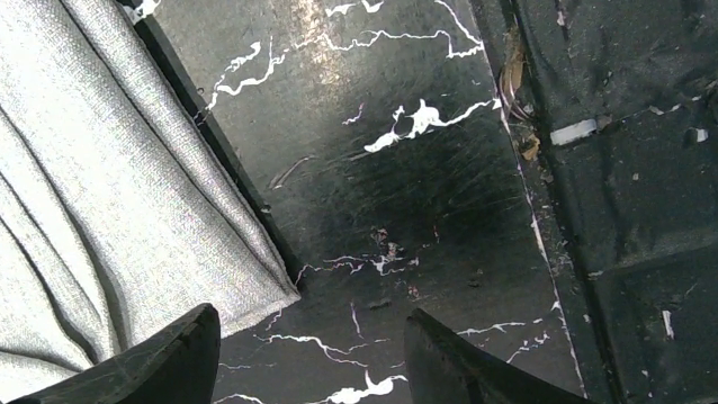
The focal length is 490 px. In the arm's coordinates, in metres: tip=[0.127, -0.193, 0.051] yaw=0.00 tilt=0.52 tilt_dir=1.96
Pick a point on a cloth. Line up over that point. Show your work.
Cloth: pixel (50, 207)
Where the gripper would land: (332, 263)
Gap right in the picture ≈ -0.115 m
Gap up in the picture ≈ 0.016 m
Picture right, in the arm's axes = (cos(yaw), sin(yaw)) = (cos(0.00), sin(0.00)) = (1.000, 0.000)
Picture up, in the arm's axes = (-sin(yaw), cos(yaw)) = (0.000, 1.000)
Move = gap right × picture right + gap up × picture up = -0.115 × (1.000, 0.000) + 0.016 × (0.000, 1.000) = (-0.115, 0.016) m
Target = tip + move = (0.127, -0.193) + (-0.115, 0.016) = (0.012, -0.177) m
Distance to move = √((-0.115)² + 0.016²) = 0.116 m
Already lined up (within 0.02 m)? 0.116 ≥ 0.02, so no
